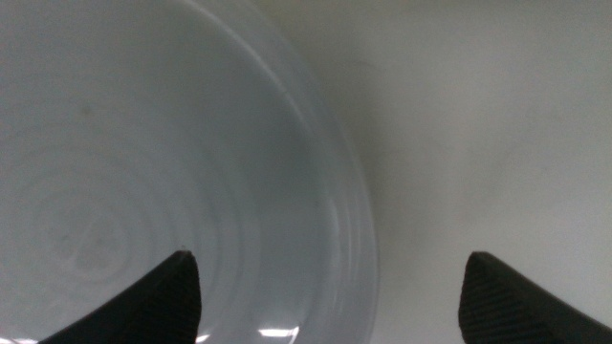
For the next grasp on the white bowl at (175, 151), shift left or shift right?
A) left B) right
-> A) left
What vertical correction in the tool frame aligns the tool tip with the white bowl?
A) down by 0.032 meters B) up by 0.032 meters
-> B) up by 0.032 meters
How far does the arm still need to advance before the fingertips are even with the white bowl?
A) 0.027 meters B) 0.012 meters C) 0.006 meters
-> A) 0.027 meters
